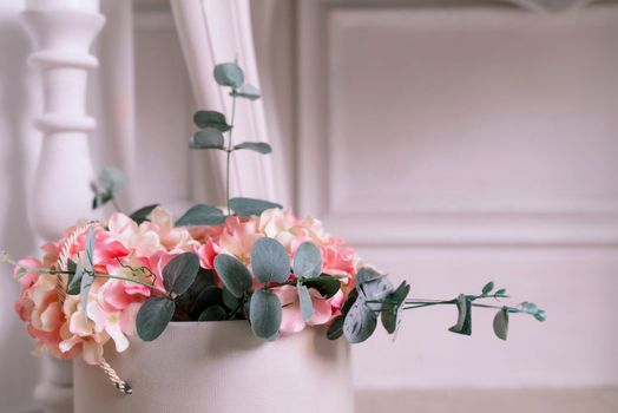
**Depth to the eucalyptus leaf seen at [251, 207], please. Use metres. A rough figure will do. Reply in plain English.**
Looking through the camera, the eucalyptus leaf seen at [251, 207] is about 0.89 metres away.

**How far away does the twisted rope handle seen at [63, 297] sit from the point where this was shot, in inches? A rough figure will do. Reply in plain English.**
The twisted rope handle seen at [63, 297] sits 32 inches from the camera.

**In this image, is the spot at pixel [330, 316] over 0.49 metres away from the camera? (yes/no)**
yes

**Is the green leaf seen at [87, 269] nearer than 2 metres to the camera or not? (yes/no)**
yes

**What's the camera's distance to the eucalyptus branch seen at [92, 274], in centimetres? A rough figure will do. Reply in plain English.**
From the lens, the eucalyptus branch seen at [92, 274] is about 78 centimetres away.

